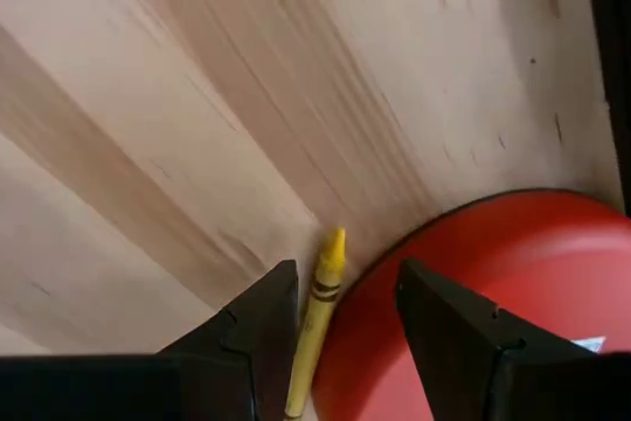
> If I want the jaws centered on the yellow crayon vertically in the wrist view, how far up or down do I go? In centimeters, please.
Down 0.8 cm
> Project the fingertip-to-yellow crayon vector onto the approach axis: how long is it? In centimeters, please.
1.3 cm
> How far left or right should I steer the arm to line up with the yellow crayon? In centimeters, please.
Left 0.7 cm
